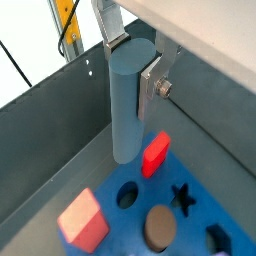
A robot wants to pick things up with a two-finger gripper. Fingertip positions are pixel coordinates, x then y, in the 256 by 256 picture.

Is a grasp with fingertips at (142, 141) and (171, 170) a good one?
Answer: Yes

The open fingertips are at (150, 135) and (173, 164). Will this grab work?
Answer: Yes

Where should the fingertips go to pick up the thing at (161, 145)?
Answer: [[145, 142], [164, 174]]

